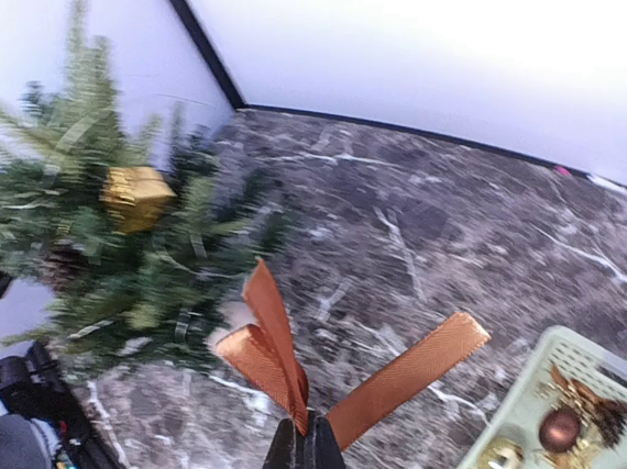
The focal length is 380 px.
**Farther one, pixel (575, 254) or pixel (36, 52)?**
pixel (36, 52)

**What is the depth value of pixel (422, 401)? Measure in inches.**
14.9 inches

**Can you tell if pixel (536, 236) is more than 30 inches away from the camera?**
no

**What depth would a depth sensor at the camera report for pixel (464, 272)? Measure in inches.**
17.8 inches

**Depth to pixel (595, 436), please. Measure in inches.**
11.0 inches

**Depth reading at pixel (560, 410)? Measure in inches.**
11.2 inches

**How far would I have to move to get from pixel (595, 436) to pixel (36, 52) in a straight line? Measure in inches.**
39.0 inches

